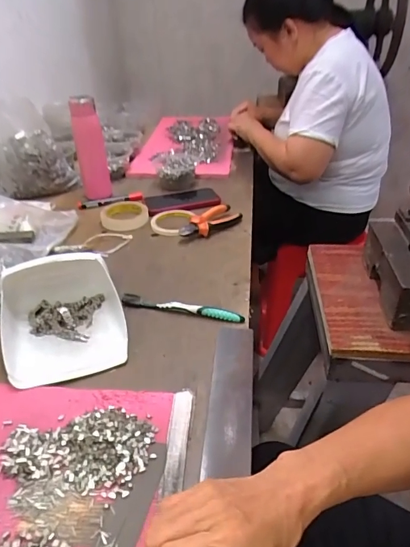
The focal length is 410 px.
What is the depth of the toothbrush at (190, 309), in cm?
61.3
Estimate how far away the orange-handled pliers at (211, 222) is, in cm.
81.9
